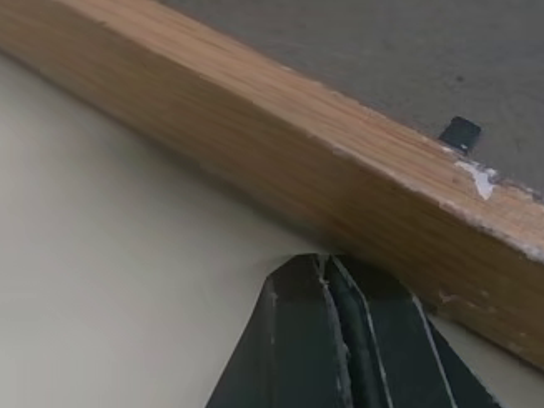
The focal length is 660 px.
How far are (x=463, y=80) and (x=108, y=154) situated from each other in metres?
0.061

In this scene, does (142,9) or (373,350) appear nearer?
(373,350)

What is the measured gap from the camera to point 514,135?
0.097 meters

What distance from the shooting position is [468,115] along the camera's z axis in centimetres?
9.9

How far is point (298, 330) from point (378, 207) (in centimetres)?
2.4

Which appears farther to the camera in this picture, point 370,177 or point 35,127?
point 35,127

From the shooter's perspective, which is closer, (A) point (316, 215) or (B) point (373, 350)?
(B) point (373, 350)

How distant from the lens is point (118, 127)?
0.121m

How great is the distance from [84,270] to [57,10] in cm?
4.1

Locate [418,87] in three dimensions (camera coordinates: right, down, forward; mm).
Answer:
(22, -18, 102)

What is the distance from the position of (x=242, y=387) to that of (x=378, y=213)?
0.032 metres

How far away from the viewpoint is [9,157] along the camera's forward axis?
11.6cm

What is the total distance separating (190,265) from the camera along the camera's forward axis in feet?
0.345

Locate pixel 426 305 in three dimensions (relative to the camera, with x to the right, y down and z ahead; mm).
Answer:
(22, 15, 94)

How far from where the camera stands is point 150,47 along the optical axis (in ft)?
0.313

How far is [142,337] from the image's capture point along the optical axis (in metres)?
0.097

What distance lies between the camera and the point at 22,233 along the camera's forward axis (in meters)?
0.107

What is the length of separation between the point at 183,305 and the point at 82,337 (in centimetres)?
1.6

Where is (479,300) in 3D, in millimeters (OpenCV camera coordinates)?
(28, 13, 87)

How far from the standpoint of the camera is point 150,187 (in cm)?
11.4

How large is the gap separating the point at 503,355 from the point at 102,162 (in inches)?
2.88
